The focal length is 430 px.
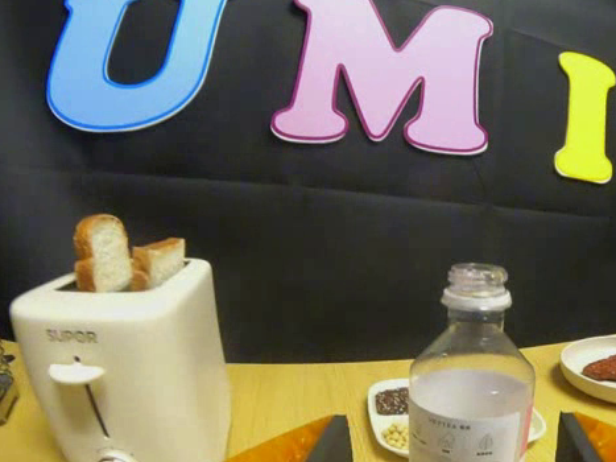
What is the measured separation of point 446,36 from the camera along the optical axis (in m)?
0.63

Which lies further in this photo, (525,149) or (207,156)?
(525,149)

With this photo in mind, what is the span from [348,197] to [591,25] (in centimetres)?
70.2

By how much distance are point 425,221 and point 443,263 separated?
0.271 feet

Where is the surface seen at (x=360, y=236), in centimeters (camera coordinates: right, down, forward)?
(7.5, 1.0, 61.8)

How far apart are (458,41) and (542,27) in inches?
8.62

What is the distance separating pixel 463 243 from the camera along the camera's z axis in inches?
25.50

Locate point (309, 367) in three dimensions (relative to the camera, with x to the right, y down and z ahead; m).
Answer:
(-0.007, 0.201, 0.542)

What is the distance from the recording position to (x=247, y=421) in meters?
0.38

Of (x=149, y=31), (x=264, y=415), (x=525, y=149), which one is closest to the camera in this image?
(x=264, y=415)

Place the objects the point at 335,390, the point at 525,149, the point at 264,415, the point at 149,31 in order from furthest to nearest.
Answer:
the point at 525,149, the point at 149,31, the point at 335,390, the point at 264,415

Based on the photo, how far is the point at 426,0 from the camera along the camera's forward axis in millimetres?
623

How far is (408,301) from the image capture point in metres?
0.64

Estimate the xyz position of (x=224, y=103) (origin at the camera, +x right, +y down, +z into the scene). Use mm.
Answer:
(-128, -199, 581)

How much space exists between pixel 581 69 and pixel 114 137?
84.9 cm

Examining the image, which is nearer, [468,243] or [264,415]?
[264,415]

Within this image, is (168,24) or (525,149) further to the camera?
(525,149)

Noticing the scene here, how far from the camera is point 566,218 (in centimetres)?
68.7

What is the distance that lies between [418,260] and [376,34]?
16.17 inches

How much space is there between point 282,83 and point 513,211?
0.44 metres

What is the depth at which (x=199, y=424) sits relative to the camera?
26.0 cm

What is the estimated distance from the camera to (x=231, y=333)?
1.939ft

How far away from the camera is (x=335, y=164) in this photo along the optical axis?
608 millimetres
